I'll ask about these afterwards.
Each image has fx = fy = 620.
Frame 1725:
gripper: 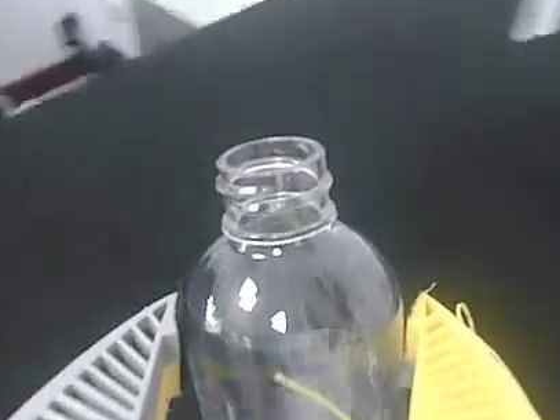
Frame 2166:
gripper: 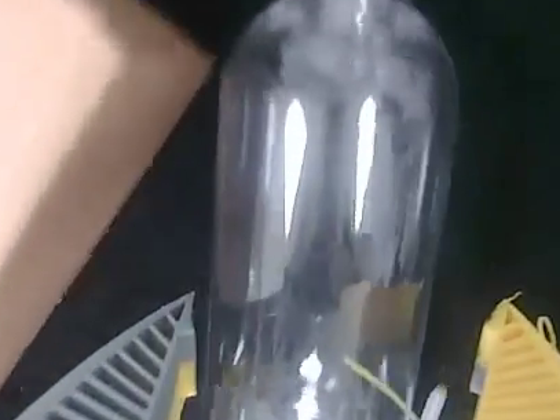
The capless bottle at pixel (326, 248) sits 0.14 m from the camera.
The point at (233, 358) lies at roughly 0.14 m from the camera.
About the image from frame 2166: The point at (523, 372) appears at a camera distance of 0.13 m.
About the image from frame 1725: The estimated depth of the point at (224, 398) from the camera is 0.12 m.
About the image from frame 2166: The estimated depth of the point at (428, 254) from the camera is 0.15 m.
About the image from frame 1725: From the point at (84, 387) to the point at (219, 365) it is 0.03 m.
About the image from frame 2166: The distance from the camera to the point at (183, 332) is 0.14 m.
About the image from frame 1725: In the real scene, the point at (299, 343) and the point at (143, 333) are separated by 0.03 m, point to point.
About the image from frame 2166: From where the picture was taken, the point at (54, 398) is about 0.12 m away.
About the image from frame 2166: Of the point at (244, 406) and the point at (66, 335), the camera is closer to the point at (244, 406).
